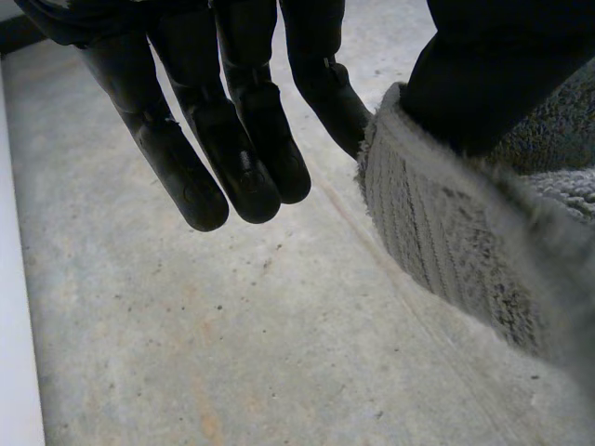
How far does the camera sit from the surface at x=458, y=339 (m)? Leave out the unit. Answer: 0.538
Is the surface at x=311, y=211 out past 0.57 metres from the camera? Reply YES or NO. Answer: YES
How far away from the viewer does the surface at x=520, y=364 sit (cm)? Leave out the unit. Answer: 50.6
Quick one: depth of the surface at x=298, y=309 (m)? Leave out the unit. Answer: 0.609
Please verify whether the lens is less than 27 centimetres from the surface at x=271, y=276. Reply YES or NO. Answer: NO
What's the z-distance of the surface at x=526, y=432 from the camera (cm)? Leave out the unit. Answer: 46.3
